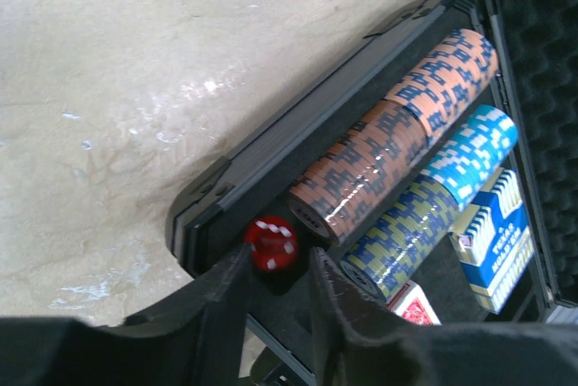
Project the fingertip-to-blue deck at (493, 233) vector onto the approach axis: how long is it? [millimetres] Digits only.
57
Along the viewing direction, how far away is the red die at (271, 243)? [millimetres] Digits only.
151
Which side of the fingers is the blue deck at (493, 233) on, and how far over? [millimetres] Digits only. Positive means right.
+143
